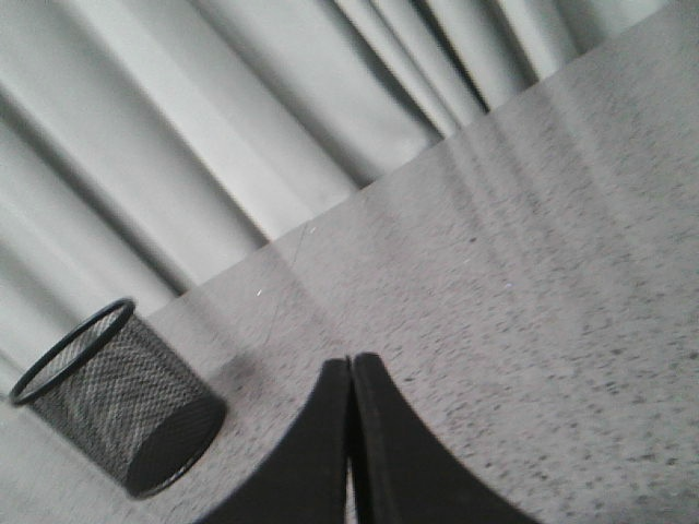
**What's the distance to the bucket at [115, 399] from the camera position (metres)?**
I'd estimate 0.310 m.

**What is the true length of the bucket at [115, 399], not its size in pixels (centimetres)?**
Estimated 12.6 cm.

